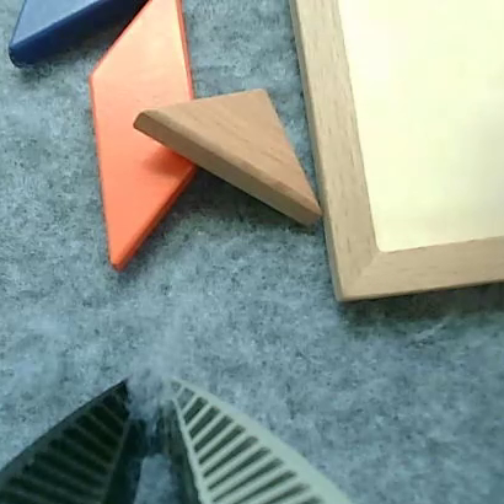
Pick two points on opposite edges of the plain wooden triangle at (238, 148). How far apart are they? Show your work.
True size ≈ 2.3 cm
Edge pixels: (221, 179), (268, 96)
Apparent size = √((268 - 221)² + (179 - 96)²) = 95 px
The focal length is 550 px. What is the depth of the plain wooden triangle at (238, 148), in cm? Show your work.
Distance from the camera = focal length · true size / apparent size = 550 · 2.3 / 95 = 13.3 cm
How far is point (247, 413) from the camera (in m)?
0.130
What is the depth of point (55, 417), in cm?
13.4
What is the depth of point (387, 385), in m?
0.128
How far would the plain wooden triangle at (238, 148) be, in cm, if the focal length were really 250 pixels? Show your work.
Distance from the camera = focal length · true size / apparent size = 250 · 2.3 / 95 = 6.1 cm
